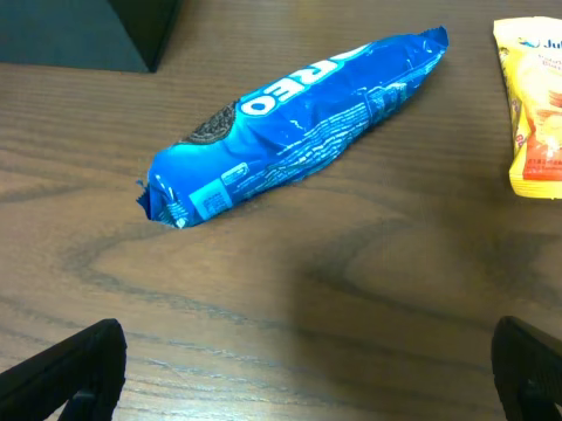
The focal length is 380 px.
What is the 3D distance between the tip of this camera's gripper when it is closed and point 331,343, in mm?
97

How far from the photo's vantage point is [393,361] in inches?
7.02

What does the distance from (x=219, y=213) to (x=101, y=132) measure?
109mm

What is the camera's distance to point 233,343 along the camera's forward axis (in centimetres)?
19.0

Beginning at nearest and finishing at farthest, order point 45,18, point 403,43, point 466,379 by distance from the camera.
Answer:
point 466,379 → point 403,43 → point 45,18

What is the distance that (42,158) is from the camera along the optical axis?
0.808 ft

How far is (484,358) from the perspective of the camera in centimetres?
17.4

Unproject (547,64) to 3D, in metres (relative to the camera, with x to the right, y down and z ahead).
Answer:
(0.156, -0.085, 0.211)

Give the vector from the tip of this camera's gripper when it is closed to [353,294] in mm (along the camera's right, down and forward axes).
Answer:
(32, 8, 98)

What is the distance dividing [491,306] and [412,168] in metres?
0.084

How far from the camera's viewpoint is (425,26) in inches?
10.04

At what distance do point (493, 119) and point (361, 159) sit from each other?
8.5cm

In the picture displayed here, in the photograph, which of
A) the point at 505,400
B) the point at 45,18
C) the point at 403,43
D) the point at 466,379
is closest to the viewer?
the point at 505,400

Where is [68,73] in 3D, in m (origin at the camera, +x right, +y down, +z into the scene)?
(-0.147, -0.096, 0.271)

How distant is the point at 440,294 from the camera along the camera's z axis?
188 millimetres

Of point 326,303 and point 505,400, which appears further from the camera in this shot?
point 326,303

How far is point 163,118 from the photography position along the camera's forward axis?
248mm

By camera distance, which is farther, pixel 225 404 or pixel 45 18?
pixel 45 18

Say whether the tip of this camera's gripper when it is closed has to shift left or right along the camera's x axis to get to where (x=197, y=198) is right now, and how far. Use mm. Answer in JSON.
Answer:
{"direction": "left", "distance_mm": 45}

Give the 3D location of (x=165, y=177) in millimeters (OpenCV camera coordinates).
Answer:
(-53, -16, 181)

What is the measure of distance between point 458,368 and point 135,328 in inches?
6.33

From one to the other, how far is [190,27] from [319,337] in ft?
0.757

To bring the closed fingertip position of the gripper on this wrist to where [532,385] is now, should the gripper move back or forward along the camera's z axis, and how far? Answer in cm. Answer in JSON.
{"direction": "back", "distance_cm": 2.1}

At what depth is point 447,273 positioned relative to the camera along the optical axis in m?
0.191

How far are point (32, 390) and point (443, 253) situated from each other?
7.11 inches

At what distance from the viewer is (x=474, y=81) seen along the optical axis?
23.4 cm

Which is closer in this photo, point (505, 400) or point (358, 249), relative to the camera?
point (505, 400)
